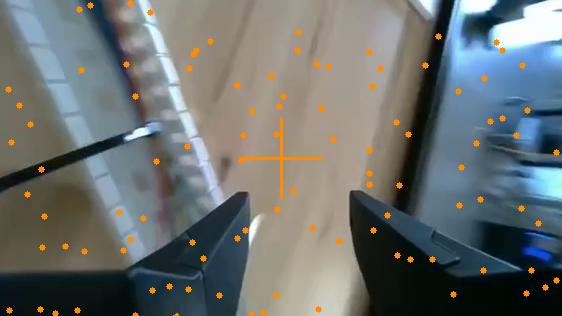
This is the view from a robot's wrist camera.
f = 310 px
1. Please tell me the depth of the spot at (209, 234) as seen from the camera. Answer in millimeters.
71 mm
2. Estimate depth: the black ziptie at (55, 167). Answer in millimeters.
158 mm
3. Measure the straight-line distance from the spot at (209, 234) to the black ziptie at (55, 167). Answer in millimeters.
133 mm
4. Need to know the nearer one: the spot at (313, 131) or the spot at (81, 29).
the spot at (81, 29)
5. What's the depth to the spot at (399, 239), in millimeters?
73 mm
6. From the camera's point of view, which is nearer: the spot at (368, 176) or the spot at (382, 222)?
the spot at (382, 222)
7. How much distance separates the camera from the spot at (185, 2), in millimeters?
194 mm
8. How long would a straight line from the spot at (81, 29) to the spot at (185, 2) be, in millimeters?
63 mm
